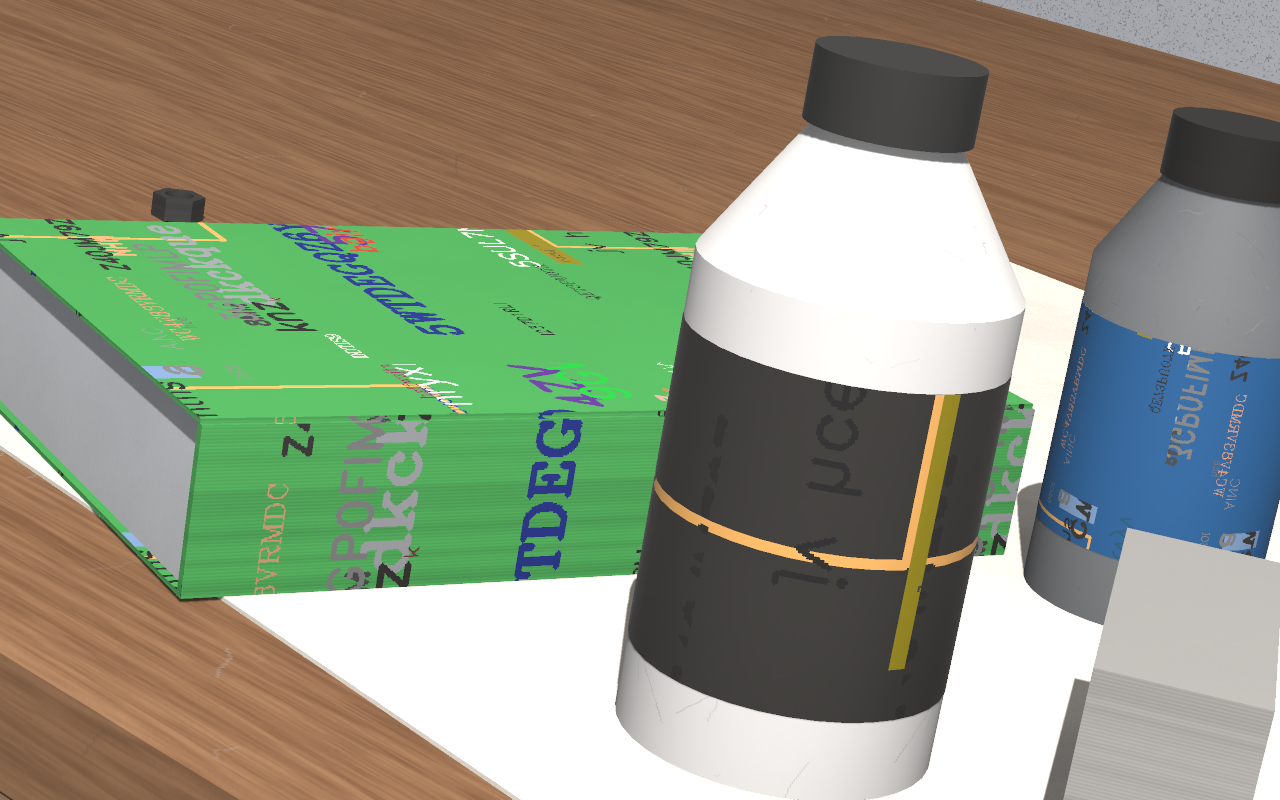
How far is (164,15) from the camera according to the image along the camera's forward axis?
109.8 cm

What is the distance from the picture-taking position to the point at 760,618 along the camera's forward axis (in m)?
0.48

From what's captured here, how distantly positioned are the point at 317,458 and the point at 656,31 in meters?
0.75

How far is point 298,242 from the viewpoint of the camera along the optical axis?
652 millimetres

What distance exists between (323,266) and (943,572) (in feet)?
0.67

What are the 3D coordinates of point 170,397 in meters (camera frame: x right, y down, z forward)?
(-0.088, 0.000, 0.530)

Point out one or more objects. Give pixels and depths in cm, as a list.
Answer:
- nut [177,205]: 79.4 cm
- book [360,397]: 54.6 cm

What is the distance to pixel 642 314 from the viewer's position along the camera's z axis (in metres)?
0.64

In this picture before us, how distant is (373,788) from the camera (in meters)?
0.47

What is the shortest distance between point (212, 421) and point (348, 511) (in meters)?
0.04

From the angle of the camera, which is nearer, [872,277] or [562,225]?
[872,277]

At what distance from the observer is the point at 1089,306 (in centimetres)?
59.7

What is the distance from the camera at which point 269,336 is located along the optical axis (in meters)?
0.58

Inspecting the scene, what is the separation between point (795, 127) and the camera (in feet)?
3.58

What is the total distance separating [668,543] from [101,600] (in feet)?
0.36

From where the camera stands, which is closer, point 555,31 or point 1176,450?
point 1176,450

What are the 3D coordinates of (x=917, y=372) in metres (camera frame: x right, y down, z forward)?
(0.046, -0.005, 0.466)

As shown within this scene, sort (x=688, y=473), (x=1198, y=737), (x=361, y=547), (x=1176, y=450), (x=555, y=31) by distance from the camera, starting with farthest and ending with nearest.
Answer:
(x=555, y=31)
(x=1176, y=450)
(x=361, y=547)
(x=688, y=473)
(x=1198, y=737)
